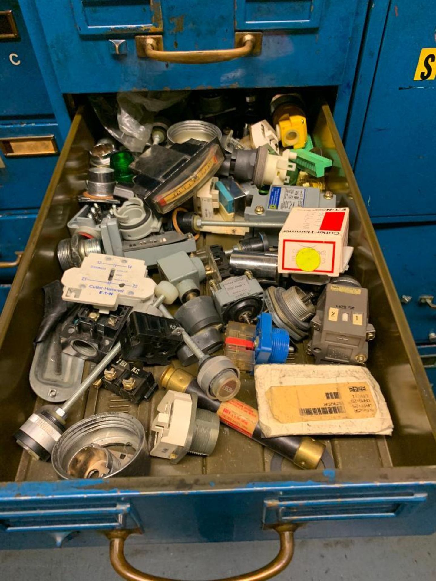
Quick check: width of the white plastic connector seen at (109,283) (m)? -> 0.056
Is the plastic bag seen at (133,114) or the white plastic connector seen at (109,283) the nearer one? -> white plastic connector
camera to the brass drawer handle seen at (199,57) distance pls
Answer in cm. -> 60.3
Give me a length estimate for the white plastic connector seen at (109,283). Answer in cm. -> 9.3
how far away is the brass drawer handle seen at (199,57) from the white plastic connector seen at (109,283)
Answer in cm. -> 24.6
